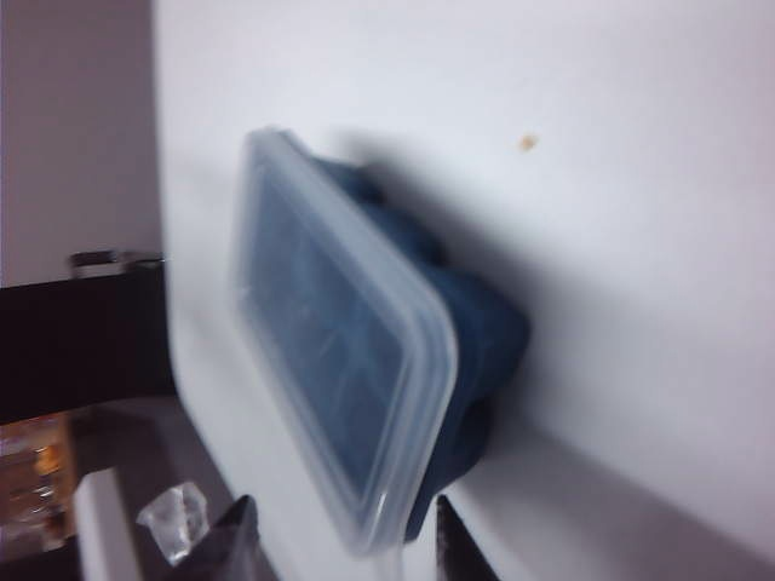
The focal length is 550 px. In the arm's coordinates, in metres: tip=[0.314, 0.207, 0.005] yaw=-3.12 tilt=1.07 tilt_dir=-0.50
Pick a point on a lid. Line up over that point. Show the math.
Lid: pixel (351, 329)
Going straight down, the gripper lands at: (562, 444)
Error right in the image ≈ -0.042 m
Error up in the image ≈ 0.022 m
Image right, in the arm's axes = (cos(yaw), sin(yaw)) = (cos(-3.12), sin(-3.12)) = (-1.000, -0.022)
Image up, in the arm's axes = (-sin(yaw), cos(yaw)) = (0.022, -1.000)
Move = error right × image right + error up × image up = -0.042 × (-1.000, -0.022) + 0.022 × (0.022, -1.000) = (0.042, -0.021) m
New position = tip + move = (0.314, 0.207) + (0.042, -0.021) = (0.356, 0.186) m
Distance to move = √(0.042² + (-0.021)²) = 0.047 m
Lined up before moving (within 0.02 m)? 0.047 ≥ 0.02, so no
